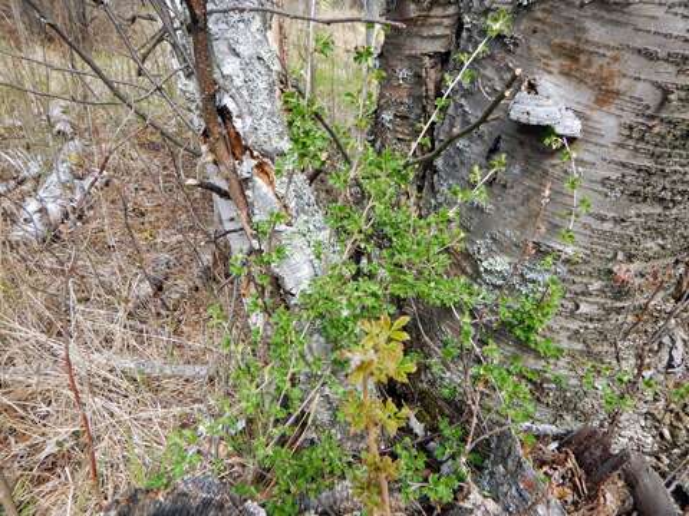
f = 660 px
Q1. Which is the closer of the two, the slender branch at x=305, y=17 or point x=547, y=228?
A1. the slender branch at x=305, y=17

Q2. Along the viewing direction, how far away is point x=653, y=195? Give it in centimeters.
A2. 124.3 cm

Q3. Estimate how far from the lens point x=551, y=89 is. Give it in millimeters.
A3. 1222 mm

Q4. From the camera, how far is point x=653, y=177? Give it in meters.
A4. 1.226 m

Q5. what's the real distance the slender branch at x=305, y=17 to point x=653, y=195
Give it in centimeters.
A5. 72.2 cm

